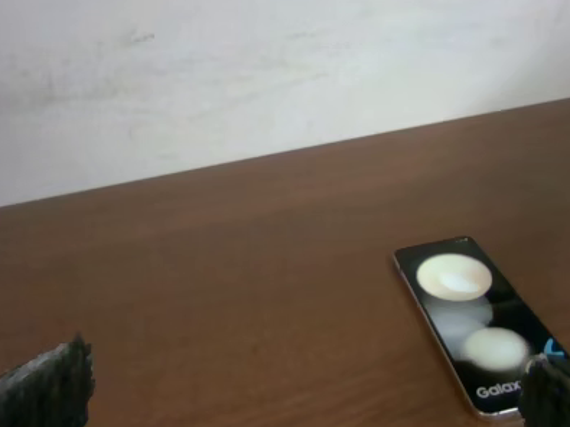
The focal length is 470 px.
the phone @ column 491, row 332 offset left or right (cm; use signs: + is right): +11.6
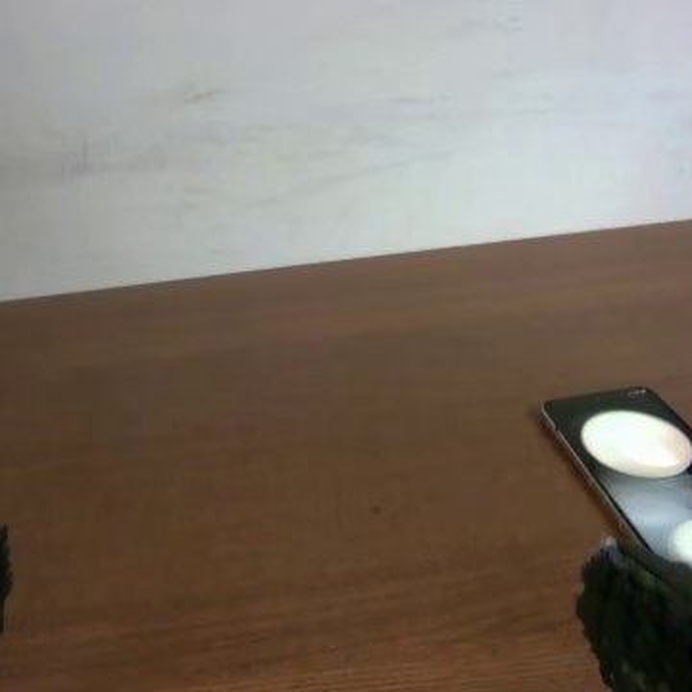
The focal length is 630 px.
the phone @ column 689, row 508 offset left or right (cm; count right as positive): +18.6
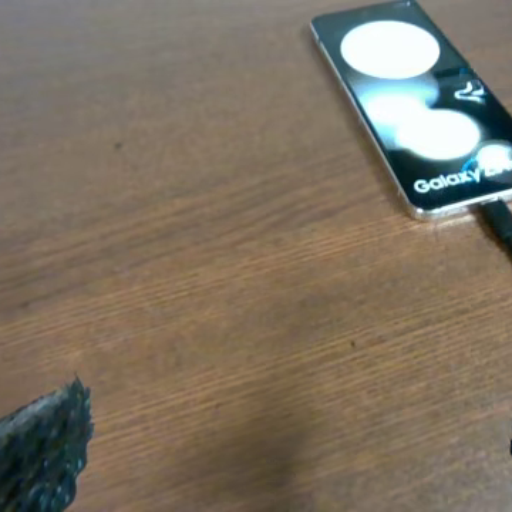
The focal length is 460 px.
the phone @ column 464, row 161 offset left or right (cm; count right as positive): +7.1
